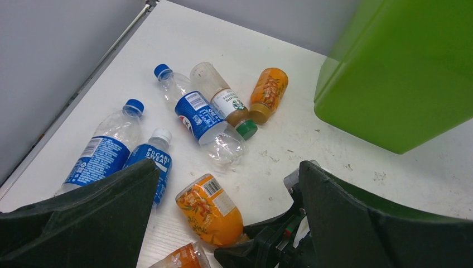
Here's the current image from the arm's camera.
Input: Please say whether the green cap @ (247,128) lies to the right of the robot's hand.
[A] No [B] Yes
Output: [B] Yes
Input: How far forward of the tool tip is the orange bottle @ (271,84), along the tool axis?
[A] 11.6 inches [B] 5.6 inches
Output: [A] 11.6 inches
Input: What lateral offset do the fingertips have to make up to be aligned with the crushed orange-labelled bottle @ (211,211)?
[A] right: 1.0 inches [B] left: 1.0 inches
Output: [B] left: 1.0 inches
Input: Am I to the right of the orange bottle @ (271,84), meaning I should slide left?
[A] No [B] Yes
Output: [A] No
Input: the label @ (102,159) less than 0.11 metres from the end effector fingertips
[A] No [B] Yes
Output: [A] No
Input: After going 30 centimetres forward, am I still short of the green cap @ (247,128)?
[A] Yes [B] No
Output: [B] No
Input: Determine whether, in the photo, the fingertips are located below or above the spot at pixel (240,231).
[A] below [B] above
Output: [B] above
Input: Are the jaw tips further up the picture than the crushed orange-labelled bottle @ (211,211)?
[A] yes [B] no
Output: [A] yes
